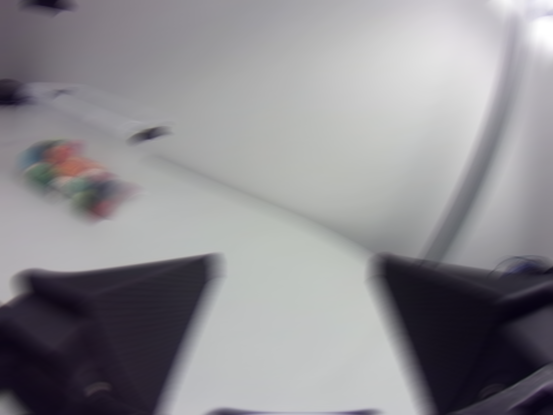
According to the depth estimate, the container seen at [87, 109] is 0.288 meters from the camera.
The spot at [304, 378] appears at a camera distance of 0.271 meters.
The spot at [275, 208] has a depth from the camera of 0.832 meters.
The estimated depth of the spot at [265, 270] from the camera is 0.478 meters.
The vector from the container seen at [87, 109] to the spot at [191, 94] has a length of 0.473 meters.
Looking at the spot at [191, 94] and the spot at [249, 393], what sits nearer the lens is the spot at [249, 393].
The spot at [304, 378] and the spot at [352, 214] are 0.636 meters apart.
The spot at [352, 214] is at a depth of 0.837 meters.
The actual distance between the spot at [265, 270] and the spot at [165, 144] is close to 0.537 meters.
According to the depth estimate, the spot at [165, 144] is 0.763 meters from the camera.
